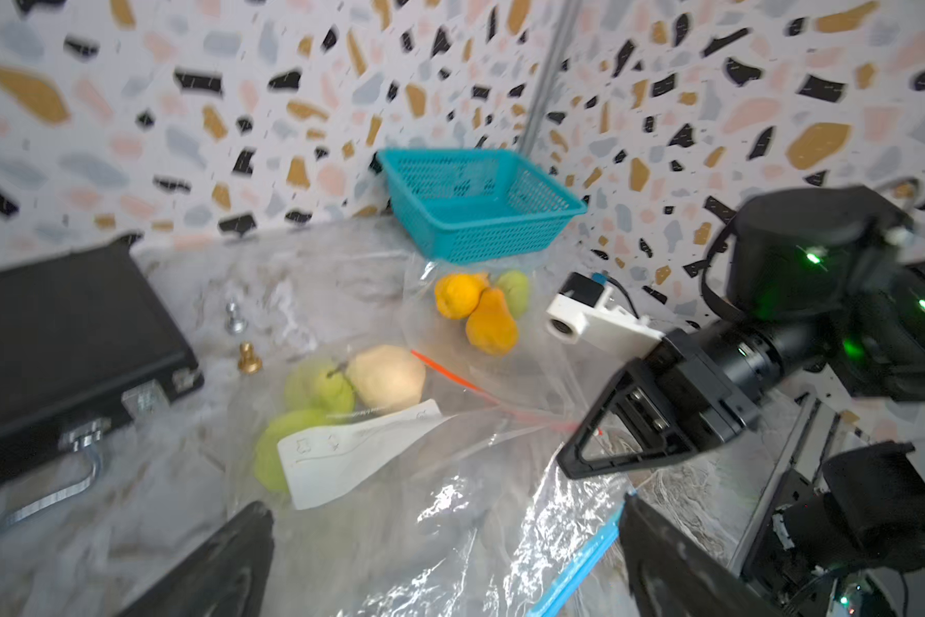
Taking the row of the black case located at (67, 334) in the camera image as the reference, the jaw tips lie below it.
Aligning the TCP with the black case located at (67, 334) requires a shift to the left.
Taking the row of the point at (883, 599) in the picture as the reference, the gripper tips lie above it.
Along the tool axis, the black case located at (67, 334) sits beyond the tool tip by 215 mm.
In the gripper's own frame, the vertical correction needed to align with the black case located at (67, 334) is 66 mm down.
